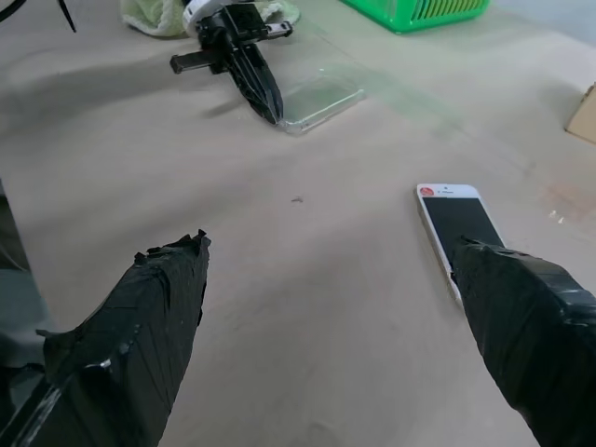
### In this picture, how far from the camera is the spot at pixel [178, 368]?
78 mm

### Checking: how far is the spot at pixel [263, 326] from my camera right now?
216 mm

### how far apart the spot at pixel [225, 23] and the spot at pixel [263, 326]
275 mm

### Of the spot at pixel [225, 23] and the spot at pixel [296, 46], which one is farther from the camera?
the spot at pixel [296, 46]

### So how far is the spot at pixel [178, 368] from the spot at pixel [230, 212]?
197 mm

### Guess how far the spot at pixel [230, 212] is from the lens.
270 mm

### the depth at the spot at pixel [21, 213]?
255 mm

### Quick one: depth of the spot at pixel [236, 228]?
262 mm

